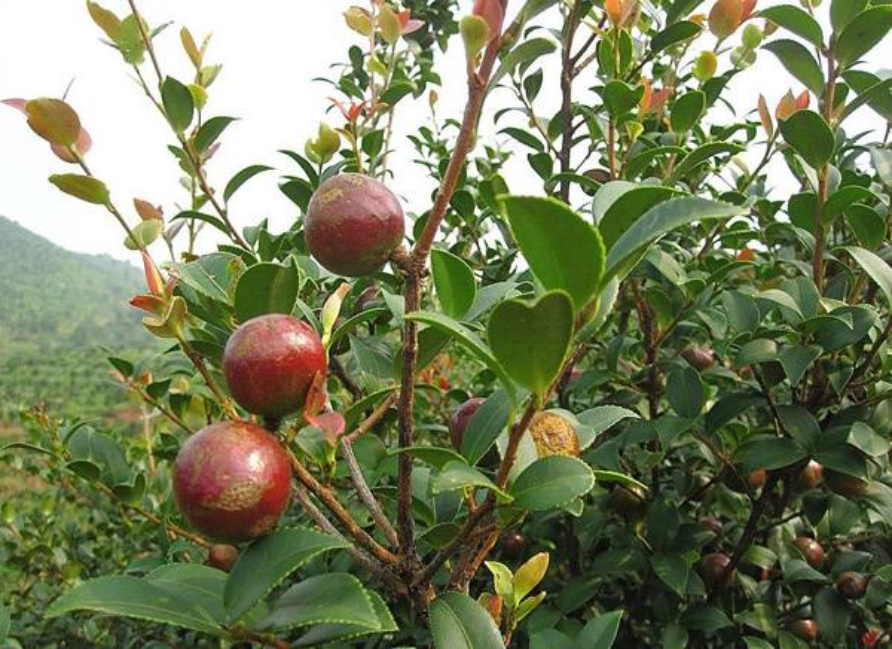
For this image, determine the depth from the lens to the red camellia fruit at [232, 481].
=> Around 36.7 cm.
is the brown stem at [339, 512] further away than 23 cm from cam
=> Yes.
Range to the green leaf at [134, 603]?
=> Around 37.5 cm.
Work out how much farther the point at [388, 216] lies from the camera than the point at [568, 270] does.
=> Around 8.5 cm.
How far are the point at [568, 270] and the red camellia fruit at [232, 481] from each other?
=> Around 12.4 cm.
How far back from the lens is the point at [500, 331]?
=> Around 34.0 cm.
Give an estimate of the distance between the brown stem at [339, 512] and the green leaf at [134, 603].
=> Around 7.3 cm.
